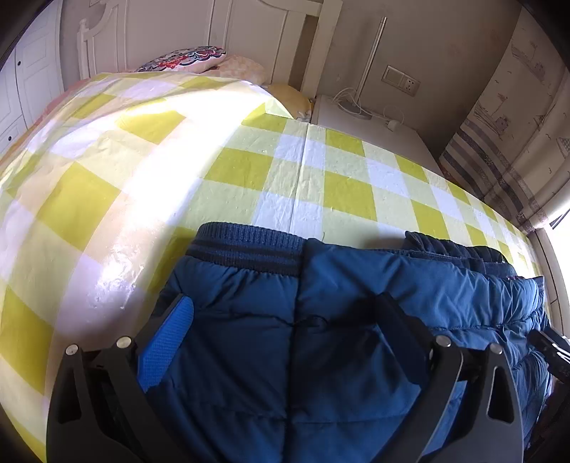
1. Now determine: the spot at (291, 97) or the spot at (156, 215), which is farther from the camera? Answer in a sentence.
Of the spot at (291, 97) and the spot at (156, 215), the one with the larger depth is the spot at (291, 97).
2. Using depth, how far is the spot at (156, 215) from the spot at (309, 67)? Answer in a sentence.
The estimated distance from the spot at (309, 67) to the spot at (156, 215) is 0.866m.
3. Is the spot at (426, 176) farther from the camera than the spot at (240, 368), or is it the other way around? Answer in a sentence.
Of the spot at (426, 176) and the spot at (240, 368), the one sitting further away is the spot at (426, 176).
